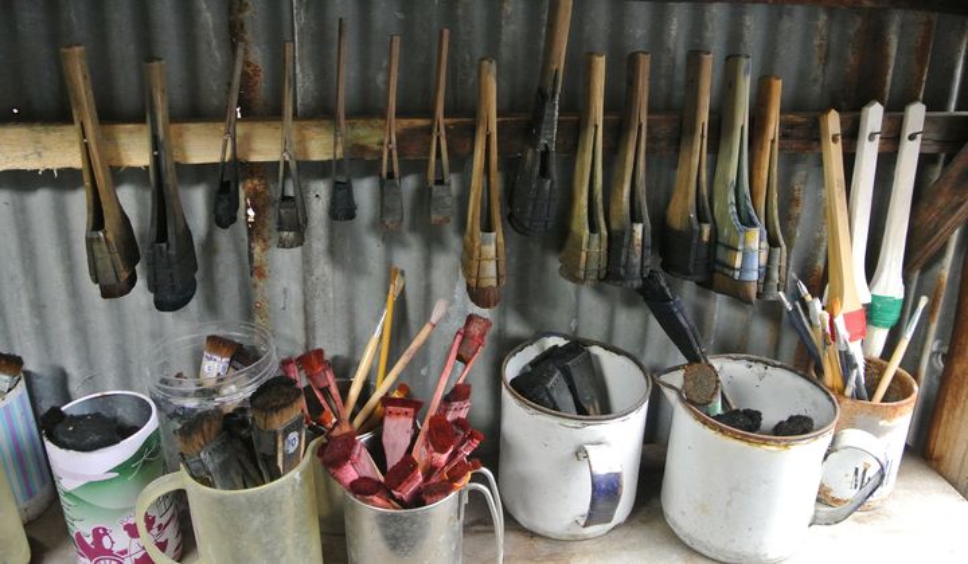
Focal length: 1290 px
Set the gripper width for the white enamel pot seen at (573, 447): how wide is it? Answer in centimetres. About 10.5 cm across.
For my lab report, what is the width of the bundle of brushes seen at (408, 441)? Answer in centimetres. Just about 11.0 cm.
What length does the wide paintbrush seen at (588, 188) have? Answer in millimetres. 174 mm, roughly.
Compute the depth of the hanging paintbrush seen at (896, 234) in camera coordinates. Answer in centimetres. Close to 105.9 cm.
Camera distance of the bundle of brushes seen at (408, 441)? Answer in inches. Depth: 37.3 in.
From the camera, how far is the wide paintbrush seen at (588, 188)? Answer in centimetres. I'd say 98.3 cm.
